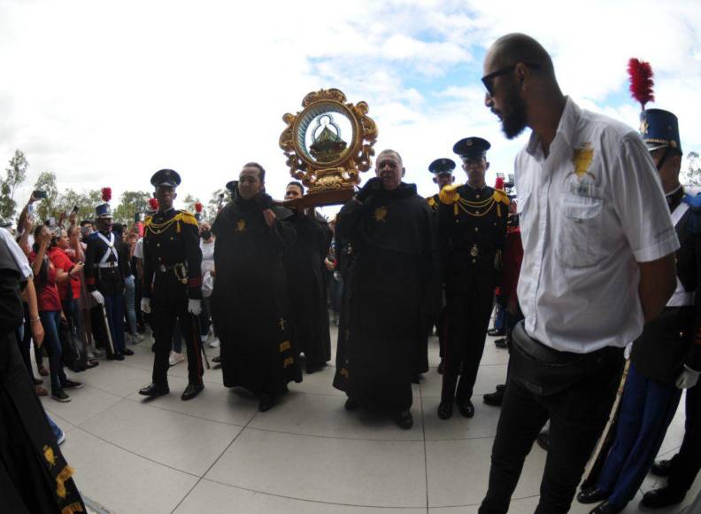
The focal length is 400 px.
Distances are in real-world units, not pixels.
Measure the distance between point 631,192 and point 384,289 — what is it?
2263 mm

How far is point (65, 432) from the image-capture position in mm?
3398

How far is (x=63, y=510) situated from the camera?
1905 mm

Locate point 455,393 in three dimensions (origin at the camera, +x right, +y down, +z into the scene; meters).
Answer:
(1.00, 1.29, 3.79)

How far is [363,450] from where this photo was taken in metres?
2.93

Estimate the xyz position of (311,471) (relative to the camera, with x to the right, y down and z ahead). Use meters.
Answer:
(-0.26, 1.45, 2.68)

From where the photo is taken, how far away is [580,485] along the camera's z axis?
2.34m

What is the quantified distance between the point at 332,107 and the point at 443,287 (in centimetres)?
275

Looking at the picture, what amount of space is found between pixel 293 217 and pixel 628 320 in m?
3.90

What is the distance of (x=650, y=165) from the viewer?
1.19 metres

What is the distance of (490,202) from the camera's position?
3.37 m

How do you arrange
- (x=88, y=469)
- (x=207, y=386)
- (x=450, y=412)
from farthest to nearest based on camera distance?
1. (x=207, y=386)
2. (x=450, y=412)
3. (x=88, y=469)

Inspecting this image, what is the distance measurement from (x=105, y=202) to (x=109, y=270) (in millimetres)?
1402

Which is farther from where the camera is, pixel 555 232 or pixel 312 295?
pixel 312 295

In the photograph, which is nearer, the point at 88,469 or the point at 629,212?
the point at 629,212

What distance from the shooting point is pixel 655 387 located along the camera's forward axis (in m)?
2.07

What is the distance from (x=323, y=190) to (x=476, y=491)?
336 cm

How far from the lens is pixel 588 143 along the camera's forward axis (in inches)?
50.6

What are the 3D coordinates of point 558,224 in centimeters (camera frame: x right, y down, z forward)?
(70, -11, 135)

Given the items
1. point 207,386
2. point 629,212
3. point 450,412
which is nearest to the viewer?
point 629,212

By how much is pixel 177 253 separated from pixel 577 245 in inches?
146

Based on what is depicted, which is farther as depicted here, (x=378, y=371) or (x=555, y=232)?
(x=378, y=371)

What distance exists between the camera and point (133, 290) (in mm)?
6234
